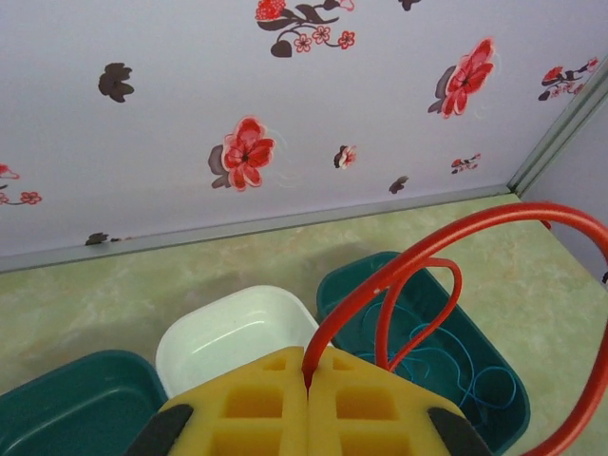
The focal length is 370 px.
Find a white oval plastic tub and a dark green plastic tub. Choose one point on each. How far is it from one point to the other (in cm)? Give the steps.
White oval plastic tub: at (260, 320), depth ≈ 45.7 cm
Dark green plastic tub: at (423, 296), depth ≈ 49.5 cm
Difference across the image ≈ 21.3 cm
Depth difference = 49.5 − 45.7 = 3.8 cm
Distance = √(difference across the image² + depth difference²) = √(21.3² + 3.8²) = 21.6 cm
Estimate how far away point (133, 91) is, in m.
0.386
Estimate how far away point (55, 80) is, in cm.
35.3
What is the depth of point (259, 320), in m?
0.457
